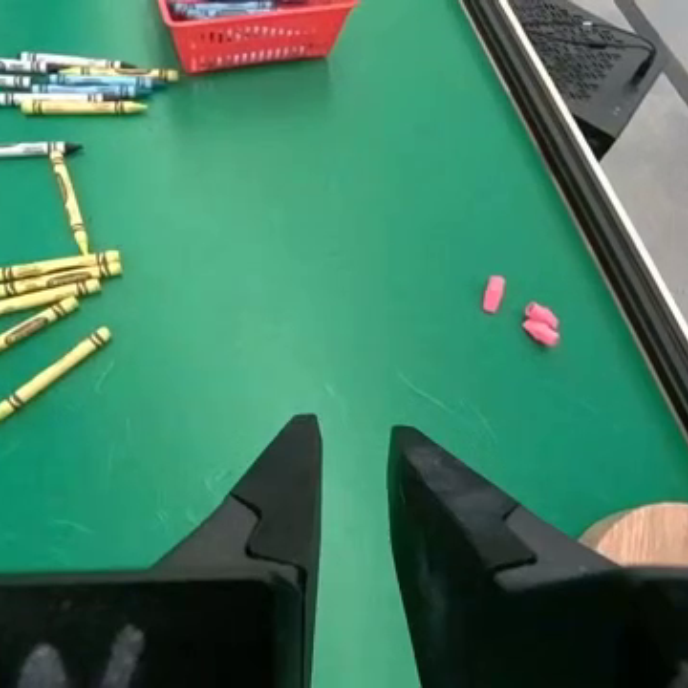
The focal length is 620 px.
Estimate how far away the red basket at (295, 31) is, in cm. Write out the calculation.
Physical span ≈ 13.5 cm
Edges: (172, 36), (337, 36)
Span in pixels = 337 - 172 = 165 px
Depth = focal length * physical span / span in pixels = 620 * 13.5 / 165 = 50.7 cm
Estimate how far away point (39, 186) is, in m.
0.443
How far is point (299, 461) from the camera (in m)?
0.088
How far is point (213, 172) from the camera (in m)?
0.466
